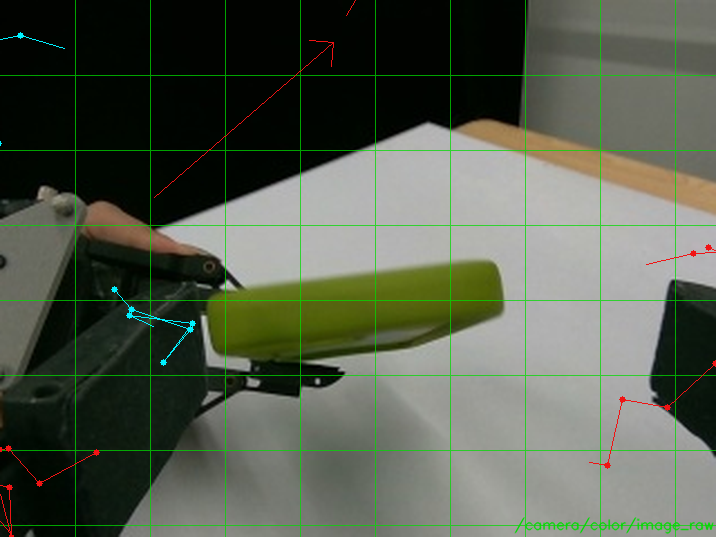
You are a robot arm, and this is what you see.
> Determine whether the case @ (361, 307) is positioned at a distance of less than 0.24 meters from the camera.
yes
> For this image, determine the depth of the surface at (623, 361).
approx. 0.279 meters
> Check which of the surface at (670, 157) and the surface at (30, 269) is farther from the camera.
the surface at (670, 157)
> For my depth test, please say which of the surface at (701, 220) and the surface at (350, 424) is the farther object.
the surface at (701, 220)
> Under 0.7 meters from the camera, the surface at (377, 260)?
yes
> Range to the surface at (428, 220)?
approx. 0.445 meters
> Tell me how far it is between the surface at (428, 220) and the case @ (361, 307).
approx. 0.342 meters
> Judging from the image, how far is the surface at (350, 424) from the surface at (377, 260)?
approx. 0.163 meters
